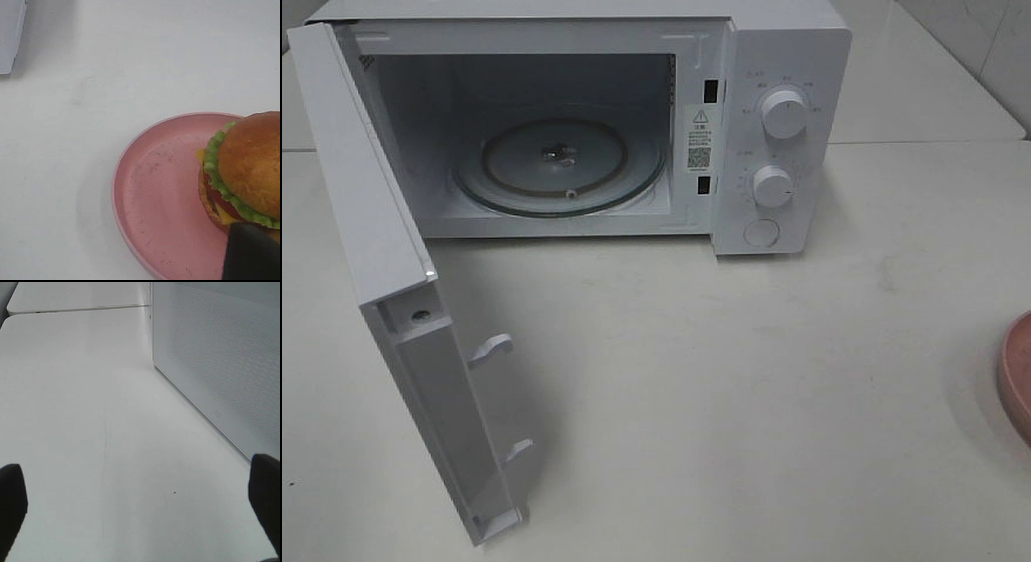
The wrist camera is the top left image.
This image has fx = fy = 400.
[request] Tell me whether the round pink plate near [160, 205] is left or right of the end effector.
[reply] right
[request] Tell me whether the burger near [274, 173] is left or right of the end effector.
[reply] right
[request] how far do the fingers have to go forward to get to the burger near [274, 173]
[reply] 0.16m
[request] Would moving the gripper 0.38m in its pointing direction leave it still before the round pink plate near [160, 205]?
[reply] no
